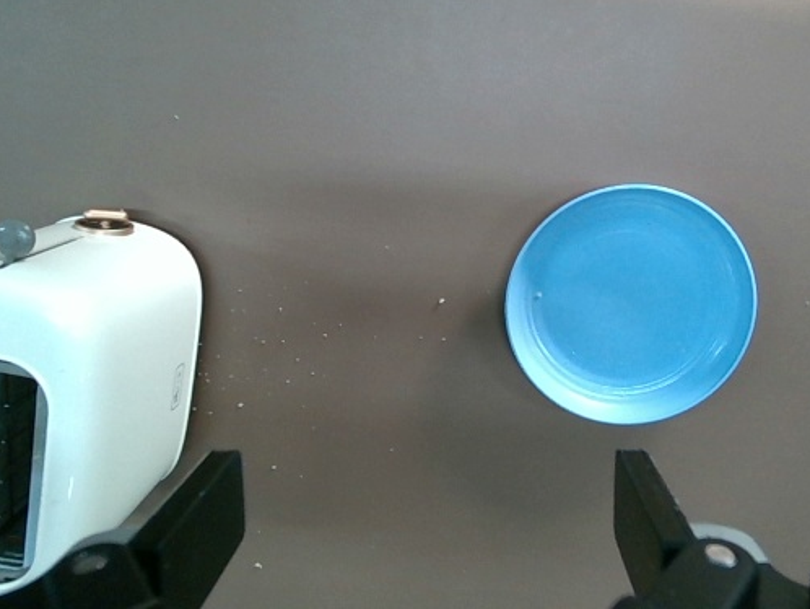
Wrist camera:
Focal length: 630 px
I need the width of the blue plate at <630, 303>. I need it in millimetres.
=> Around 199 mm
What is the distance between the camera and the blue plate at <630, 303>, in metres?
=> Around 0.517 m
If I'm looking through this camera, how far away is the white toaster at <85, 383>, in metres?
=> Around 0.374 m
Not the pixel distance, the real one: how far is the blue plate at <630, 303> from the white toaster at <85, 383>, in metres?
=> Around 0.390 m
